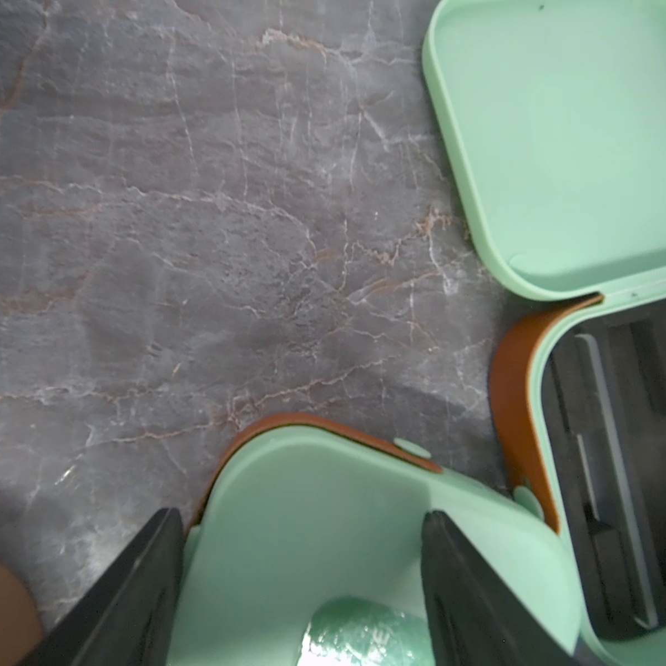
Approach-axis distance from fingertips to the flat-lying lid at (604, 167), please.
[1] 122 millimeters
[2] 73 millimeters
[2] 73 millimeters
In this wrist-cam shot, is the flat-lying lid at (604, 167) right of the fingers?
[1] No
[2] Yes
[2] Yes
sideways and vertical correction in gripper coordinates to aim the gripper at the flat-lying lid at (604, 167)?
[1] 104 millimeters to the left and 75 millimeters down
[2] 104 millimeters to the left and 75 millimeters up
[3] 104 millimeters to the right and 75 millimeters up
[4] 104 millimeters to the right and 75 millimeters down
[3] 104 millimeters to the right and 75 millimeters up
